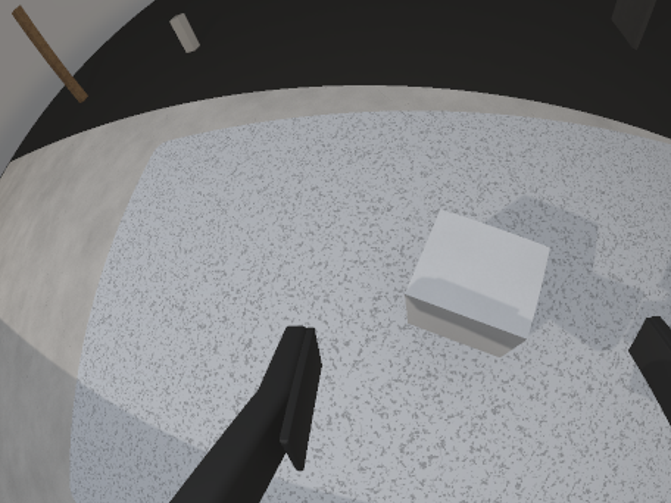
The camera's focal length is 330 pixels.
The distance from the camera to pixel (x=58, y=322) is 20.4 centimeters.
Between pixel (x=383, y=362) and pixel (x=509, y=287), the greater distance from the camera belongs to pixel (x=383, y=362).
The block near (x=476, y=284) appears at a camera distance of 10.6 centimeters.
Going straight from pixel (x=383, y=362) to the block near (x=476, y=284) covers 5.7 centimeters.
